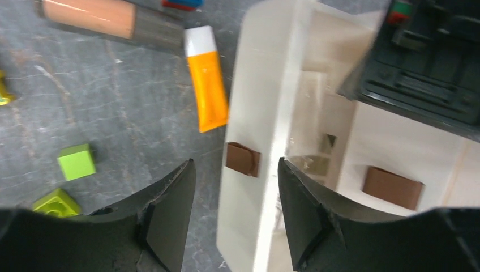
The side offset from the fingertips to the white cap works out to 4 cm left.
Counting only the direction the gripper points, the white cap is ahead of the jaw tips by 16 cm.
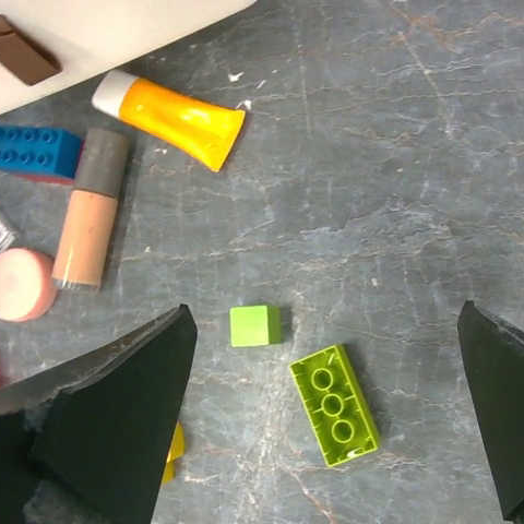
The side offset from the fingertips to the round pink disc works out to 23 cm left.
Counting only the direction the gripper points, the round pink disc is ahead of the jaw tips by 12 cm.
